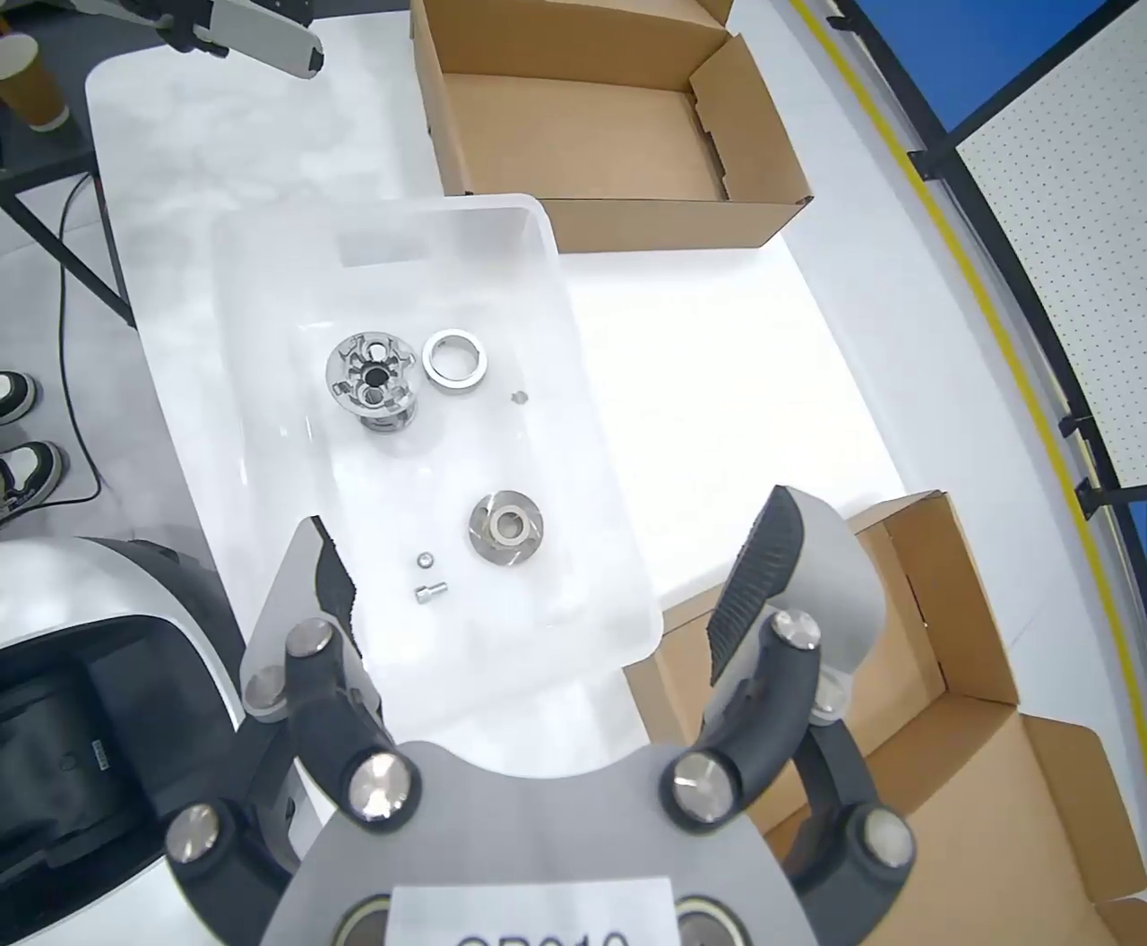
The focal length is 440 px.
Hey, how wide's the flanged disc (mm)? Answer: approx. 54 millimetres
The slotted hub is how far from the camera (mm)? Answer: approx. 277 millimetres
